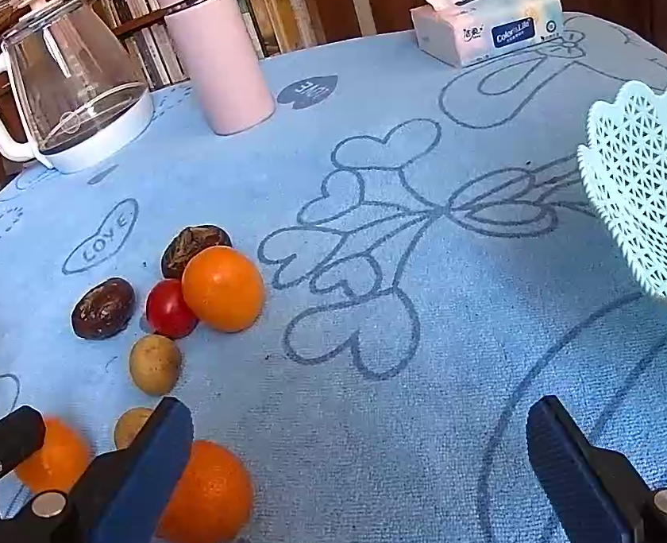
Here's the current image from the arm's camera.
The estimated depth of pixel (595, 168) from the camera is 17 cm.
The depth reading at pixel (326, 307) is 23 cm.
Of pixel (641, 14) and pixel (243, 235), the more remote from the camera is pixel (641, 14).
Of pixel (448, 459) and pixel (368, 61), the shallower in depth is pixel (448, 459).
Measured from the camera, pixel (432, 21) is 40 cm away.
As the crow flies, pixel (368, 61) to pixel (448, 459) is 42 cm.
